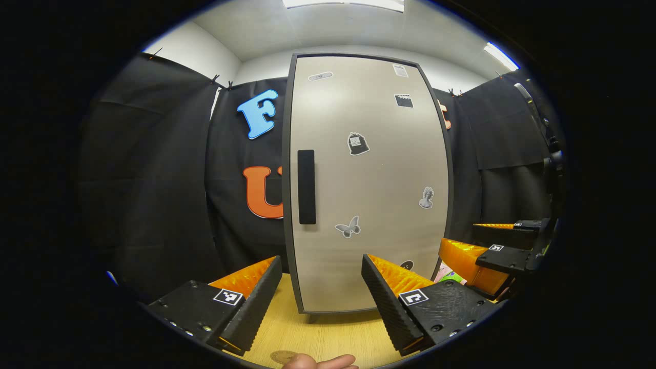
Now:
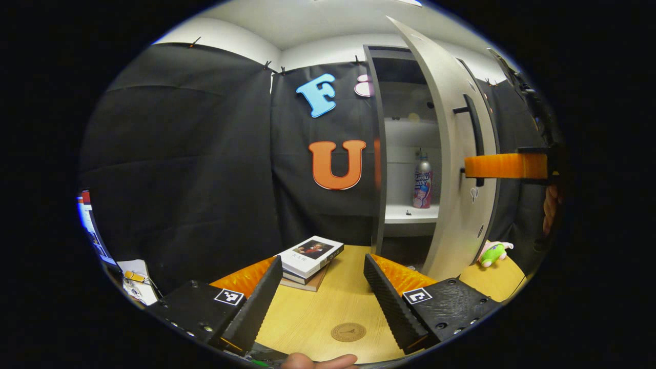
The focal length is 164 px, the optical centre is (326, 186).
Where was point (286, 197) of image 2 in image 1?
[223, 224]
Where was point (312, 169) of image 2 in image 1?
[246, 196]
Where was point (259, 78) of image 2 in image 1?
[203, 94]
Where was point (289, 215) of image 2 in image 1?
[227, 243]
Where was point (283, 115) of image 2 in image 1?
[221, 135]
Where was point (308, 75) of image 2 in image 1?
[252, 91]
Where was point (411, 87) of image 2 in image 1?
hidden
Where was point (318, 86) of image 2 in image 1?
[259, 104]
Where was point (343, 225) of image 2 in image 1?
[280, 255]
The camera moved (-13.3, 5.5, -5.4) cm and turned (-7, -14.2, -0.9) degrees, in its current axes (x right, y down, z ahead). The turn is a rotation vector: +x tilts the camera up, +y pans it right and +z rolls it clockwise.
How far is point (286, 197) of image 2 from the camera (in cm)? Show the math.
Same point in image 1: (223, 224)
Lens distortion: too large to triangulate
Depth ≈ 94.9 cm
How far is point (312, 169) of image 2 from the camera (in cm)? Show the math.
Same point in image 1: (246, 196)
Lens distortion: too large to triangulate
Depth ≈ 88.6 cm
